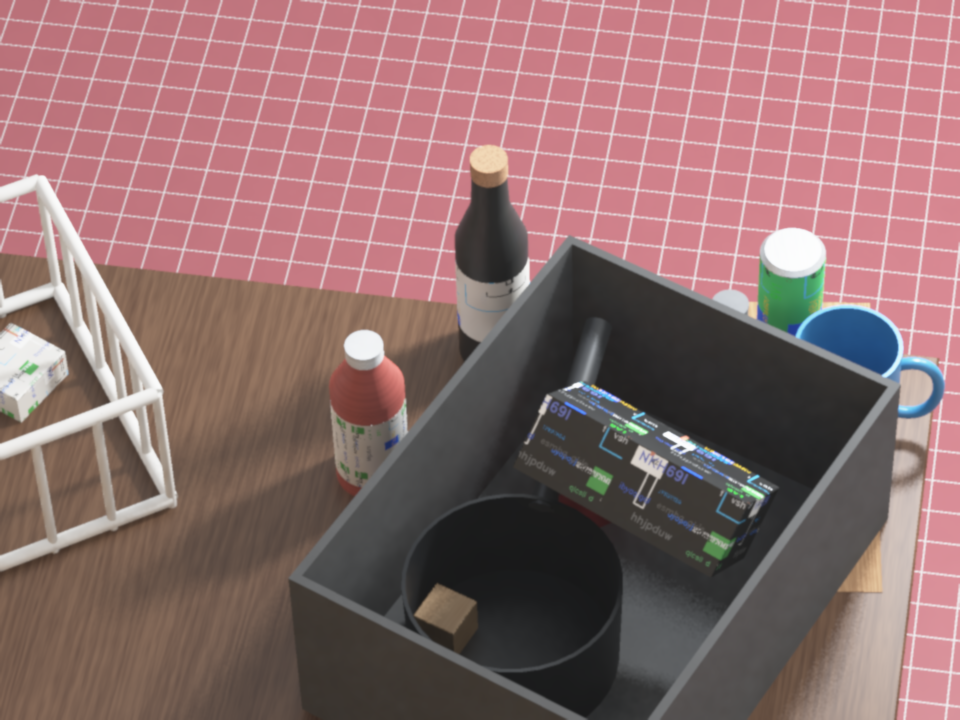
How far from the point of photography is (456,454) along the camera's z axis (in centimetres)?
298.3

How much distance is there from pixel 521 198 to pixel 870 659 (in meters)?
1.271

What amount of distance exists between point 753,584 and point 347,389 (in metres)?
0.387

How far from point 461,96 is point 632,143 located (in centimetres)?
20.4

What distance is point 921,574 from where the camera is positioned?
379.0 cm

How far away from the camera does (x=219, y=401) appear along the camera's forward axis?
314.1 centimetres

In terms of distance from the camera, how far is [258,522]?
10.034ft

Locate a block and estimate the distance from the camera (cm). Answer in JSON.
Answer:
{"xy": [448, 618], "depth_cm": 293.8}

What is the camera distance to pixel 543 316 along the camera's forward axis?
302.6 centimetres

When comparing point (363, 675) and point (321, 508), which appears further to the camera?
point (321, 508)

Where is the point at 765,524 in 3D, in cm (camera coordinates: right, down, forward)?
(23.0, 13.2, 304.0)

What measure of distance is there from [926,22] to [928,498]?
685 millimetres

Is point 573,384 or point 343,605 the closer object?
point 343,605

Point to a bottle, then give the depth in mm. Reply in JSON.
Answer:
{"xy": [365, 410], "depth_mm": 2985}

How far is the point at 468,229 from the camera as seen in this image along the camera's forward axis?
3.039m

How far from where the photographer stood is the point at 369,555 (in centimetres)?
291.1

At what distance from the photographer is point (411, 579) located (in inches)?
115.16

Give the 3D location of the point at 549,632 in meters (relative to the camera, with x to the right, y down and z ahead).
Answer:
(0.055, 0.214, 2.972)

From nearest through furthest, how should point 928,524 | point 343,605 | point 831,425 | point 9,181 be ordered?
point 343,605 < point 831,425 < point 928,524 < point 9,181
